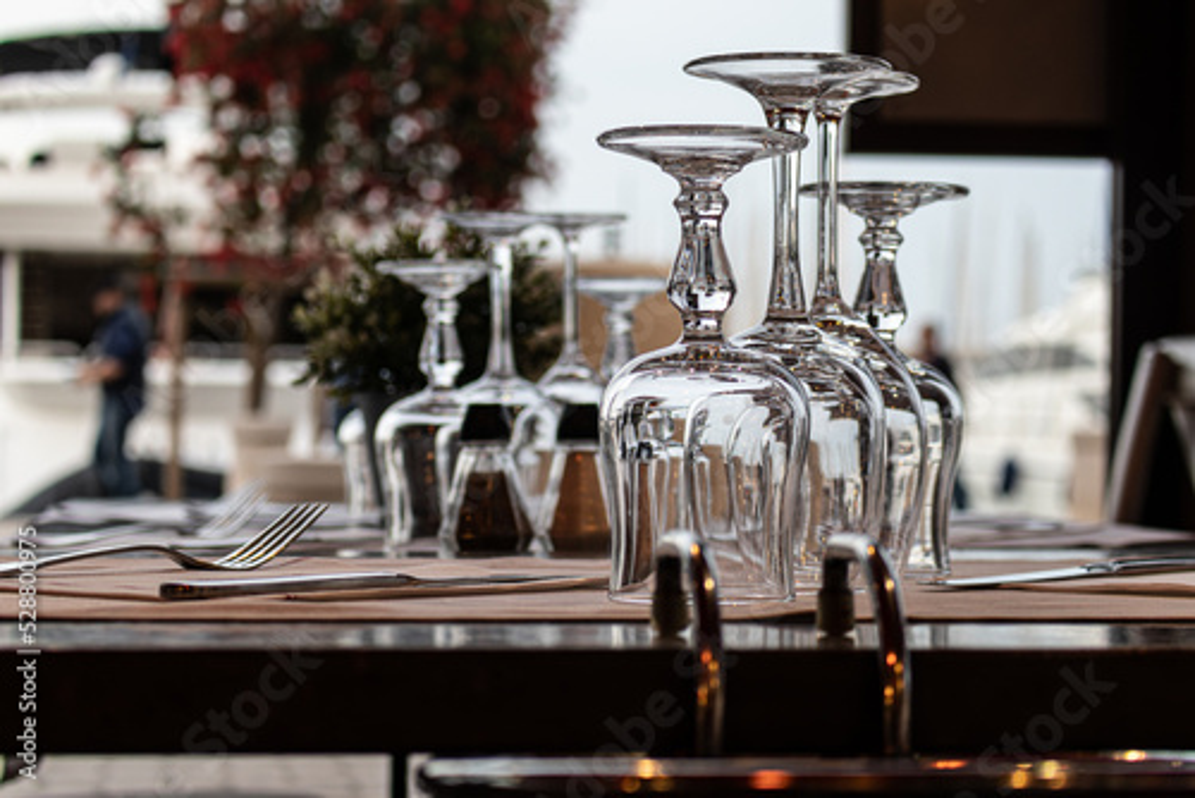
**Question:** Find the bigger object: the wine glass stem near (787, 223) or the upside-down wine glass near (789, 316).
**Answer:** In actual size, the bigger of the upside-down wine glass near (789, 316) and the wine glass stem near (787, 223) is the upside-down wine glass.

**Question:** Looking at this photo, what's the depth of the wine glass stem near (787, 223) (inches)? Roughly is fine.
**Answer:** The photo places the wine glass stem near (787, 223) at a depth of 38 inches.

